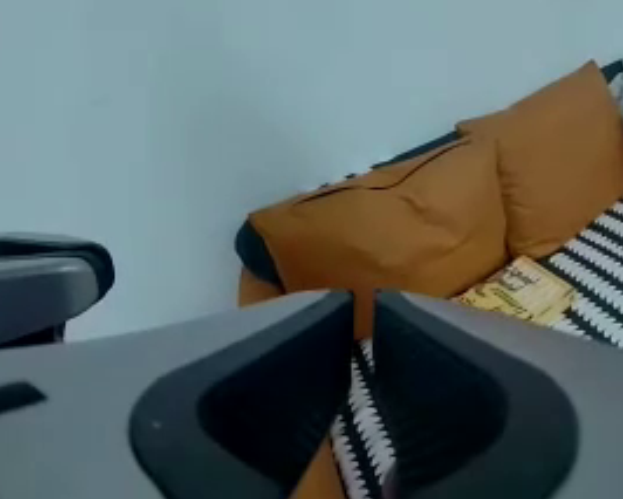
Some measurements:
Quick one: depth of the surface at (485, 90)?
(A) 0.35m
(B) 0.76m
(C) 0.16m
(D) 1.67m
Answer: B
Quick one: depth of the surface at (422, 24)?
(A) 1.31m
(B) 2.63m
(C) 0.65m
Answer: C
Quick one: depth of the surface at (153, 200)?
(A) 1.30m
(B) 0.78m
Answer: B
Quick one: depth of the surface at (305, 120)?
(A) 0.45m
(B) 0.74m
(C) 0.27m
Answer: B
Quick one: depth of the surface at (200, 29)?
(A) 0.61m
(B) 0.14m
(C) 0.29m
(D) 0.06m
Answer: A
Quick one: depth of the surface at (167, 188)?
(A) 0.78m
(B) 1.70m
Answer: A
